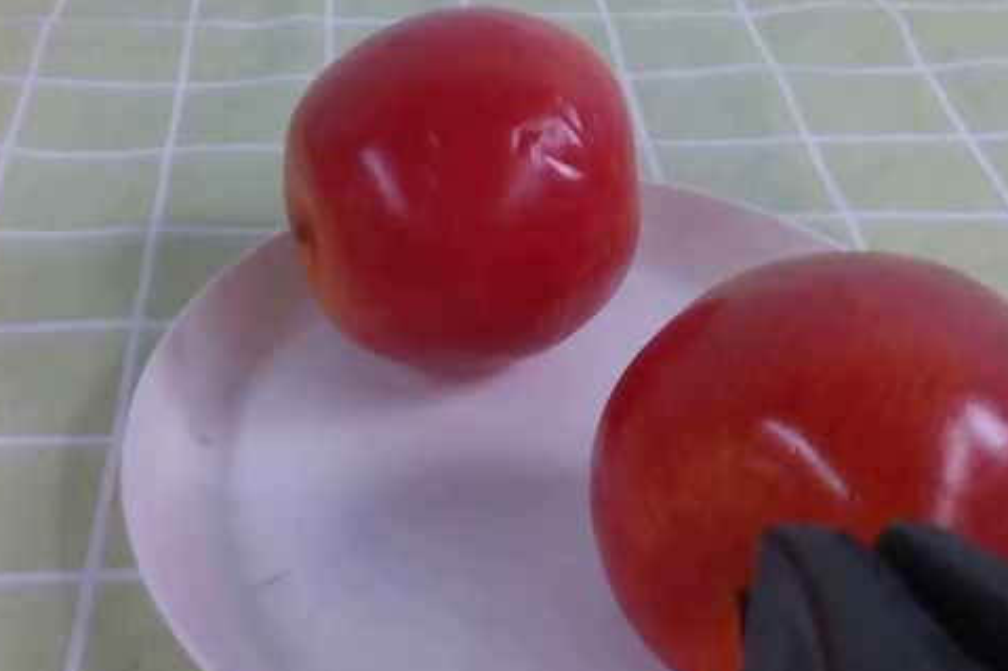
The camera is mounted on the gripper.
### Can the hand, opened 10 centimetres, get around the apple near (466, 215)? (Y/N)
Y

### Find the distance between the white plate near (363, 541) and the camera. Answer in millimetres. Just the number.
269

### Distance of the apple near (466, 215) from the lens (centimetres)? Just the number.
24.7

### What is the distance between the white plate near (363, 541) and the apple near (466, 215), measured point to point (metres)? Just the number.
0.073

